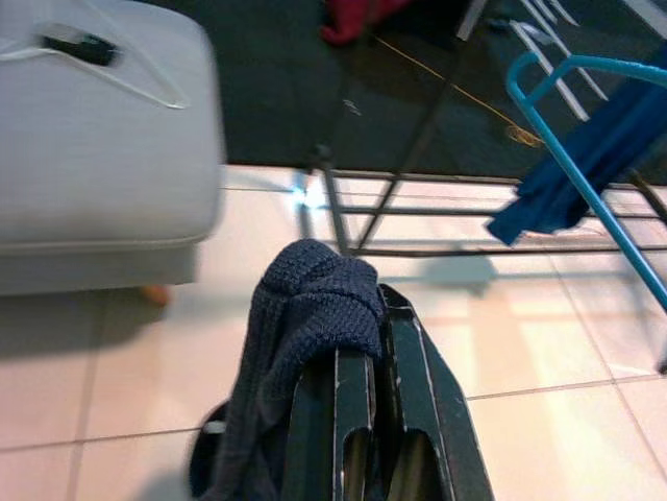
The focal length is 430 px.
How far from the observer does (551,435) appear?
90.0cm

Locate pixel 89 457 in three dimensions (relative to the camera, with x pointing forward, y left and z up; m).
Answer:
(0.672, 0.397, -0.327)

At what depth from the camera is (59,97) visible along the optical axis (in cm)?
60.2

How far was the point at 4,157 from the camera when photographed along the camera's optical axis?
1.719ft

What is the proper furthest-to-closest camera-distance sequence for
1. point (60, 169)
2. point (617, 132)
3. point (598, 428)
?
point (598, 428) > point (617, 132) > point (60, 169)

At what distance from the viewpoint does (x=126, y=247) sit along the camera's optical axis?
576 millimetres

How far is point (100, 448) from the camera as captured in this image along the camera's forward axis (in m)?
0.683

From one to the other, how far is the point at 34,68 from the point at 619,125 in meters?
0.907

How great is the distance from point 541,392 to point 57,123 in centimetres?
104.1

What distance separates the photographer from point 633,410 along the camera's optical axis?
3.240 ft

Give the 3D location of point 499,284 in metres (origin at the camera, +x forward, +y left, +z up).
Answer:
(1.103, -0.417, -0.085)

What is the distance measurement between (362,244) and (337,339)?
728mm

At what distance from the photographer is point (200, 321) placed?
0.858 m

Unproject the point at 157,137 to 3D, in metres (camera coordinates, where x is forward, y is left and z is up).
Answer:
(0.615, 0.264, 0.166)

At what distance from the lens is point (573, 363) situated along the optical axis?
1018mm

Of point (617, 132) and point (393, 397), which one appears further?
point (617, 132)

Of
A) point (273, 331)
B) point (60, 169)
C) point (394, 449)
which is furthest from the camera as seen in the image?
point (60, 169)

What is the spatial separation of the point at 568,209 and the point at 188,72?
756 mm

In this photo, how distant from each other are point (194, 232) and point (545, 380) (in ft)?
2.748

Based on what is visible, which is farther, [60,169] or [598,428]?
[598,428]

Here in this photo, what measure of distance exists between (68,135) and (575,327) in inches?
45.46

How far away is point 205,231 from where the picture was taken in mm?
610

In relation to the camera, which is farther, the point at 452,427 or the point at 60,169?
the point at 60,169
